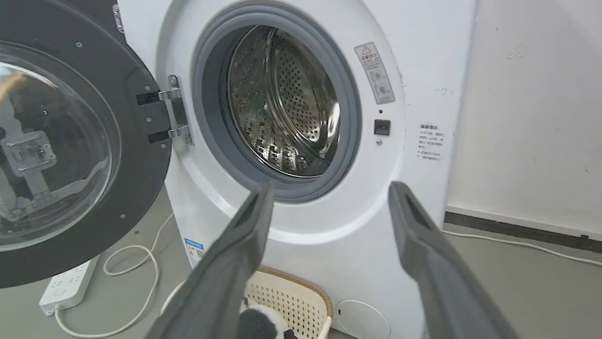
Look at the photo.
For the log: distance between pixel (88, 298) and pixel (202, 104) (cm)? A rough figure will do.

66 cm

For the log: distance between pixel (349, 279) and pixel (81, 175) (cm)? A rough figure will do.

48 cm

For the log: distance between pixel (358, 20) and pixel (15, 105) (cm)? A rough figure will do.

48 cm

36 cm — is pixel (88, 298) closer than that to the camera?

No

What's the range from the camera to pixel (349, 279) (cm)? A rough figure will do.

52 cm

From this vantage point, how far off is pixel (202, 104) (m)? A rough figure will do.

0.56 m

